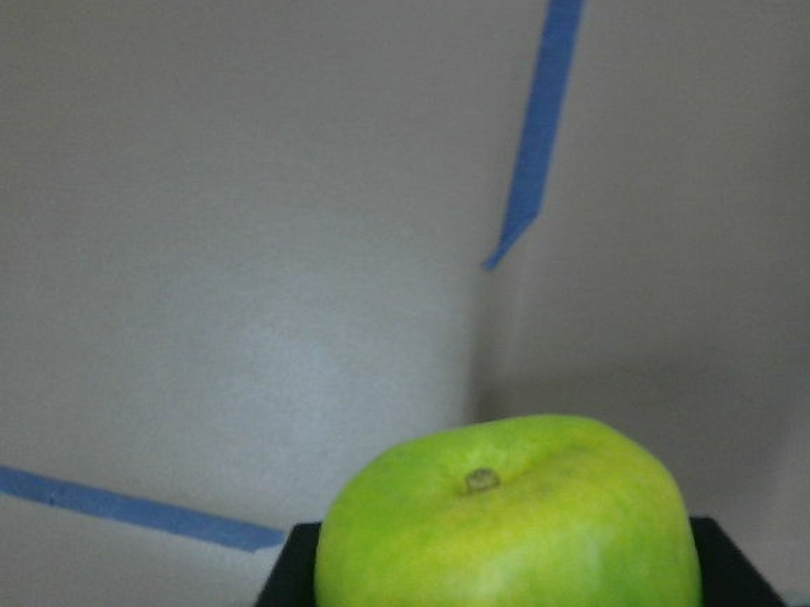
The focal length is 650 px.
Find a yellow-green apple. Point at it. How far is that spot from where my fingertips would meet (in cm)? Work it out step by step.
Where the fingertips would meet: pixel (500, 543), depth ≈ 16.0 cm
Yellow-green apple: pixel (531, 529), depth ≈ 12.3 cm
Ahead = object depth − fingertip depth = 12.3 − 16.0 = -3.7 cm
Right of the fingertips ≈ 0.3 cm
Down from the fingertips ≈ -1.6 cm
Distance = √(ahead² + right² + down²) = √((-3.7)² + 0.3² + (-1.6)²) = 4.0 cm
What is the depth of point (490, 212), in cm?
19.1
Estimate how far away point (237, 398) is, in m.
0.209
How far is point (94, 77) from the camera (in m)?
0.202
